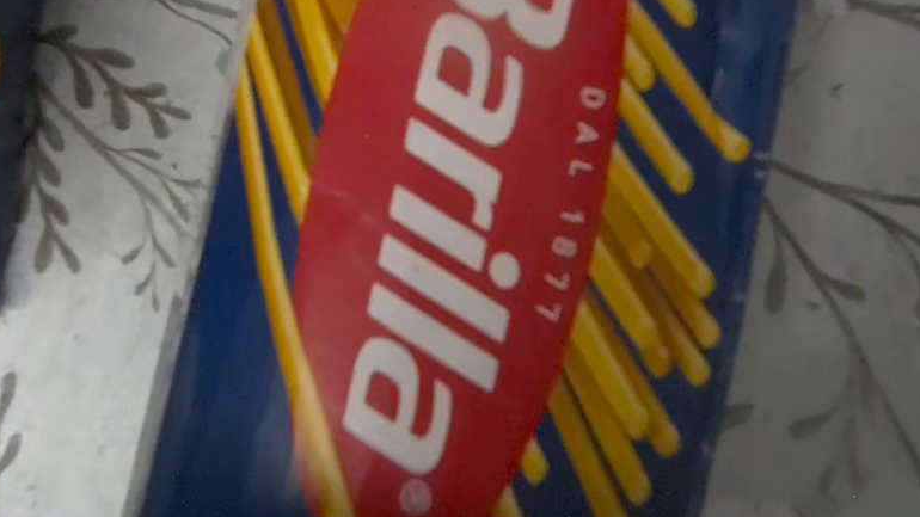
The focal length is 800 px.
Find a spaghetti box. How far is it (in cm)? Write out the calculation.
Position in the image: (439, 221)
Opposite edges: (229, 138), (752, 253)
Apparent size = sqrt((752 - 229)^2 + (253 - 138)^2) = 535 px
Physical size: about 5.8 cm
Distance = focal length * physical size / apparent size = 800 * 5.8 / 535 = 8.7 cm
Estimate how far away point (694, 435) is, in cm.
8.4
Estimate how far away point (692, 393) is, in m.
0.084
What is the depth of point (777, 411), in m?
0.124
